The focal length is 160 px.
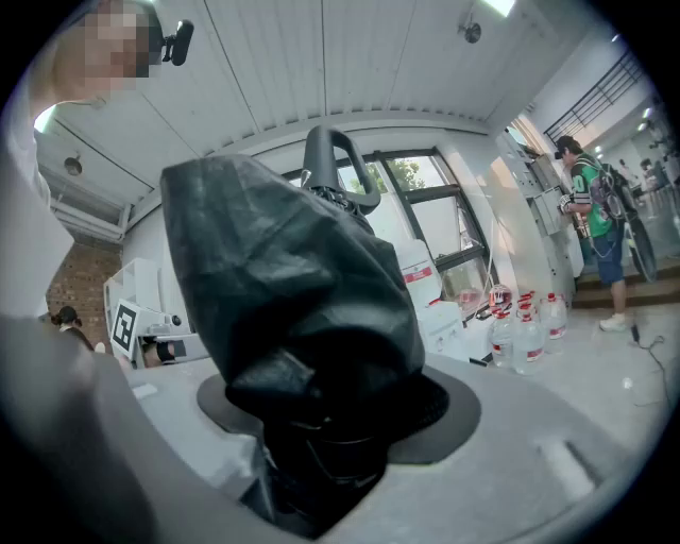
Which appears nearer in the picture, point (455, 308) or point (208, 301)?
point (208, 301)

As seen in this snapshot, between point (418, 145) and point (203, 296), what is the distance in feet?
7.99

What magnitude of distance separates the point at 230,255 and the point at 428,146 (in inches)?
100.14

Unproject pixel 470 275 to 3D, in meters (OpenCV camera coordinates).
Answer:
(1.676, 0.082, 1.714)

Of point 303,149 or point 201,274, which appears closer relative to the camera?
point 201,274

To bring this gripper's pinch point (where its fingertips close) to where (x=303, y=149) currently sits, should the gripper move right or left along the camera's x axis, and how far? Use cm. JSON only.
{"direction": "left", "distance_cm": 33.9}

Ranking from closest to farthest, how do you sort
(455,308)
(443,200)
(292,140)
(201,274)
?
1. (201,274)
2. (455,308)
3. (292,140)
4. (443,200)

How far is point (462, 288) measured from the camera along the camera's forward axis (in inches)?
66.98

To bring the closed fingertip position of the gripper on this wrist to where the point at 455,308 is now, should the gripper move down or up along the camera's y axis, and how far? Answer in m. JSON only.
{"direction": "down", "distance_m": 0.197}

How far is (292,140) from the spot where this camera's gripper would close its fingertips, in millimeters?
1800

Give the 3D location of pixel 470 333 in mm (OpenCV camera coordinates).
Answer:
(1387, 676, 1351)

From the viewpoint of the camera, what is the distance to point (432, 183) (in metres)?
1.74

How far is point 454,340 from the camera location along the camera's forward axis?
0.85m

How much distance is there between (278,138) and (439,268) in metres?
2.00

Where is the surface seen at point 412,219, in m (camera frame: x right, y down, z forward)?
(0.738, -0.500, 1.483)

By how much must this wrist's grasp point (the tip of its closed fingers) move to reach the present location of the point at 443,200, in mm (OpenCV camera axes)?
(1269, -888, 1541)

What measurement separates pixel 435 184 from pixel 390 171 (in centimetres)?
69.6

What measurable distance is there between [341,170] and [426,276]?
4.892 ft

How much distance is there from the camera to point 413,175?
67.99 inches

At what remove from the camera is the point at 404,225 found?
1.57 meters

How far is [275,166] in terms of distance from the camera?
4.689 feet

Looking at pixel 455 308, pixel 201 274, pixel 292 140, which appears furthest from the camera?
pixel 292 140

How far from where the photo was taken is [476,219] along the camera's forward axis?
1500 millimetres

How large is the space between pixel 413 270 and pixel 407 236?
0.75m

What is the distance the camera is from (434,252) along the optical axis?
5.220 feet

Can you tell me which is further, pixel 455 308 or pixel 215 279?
pixel 455 308

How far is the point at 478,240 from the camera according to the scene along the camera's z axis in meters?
1.52
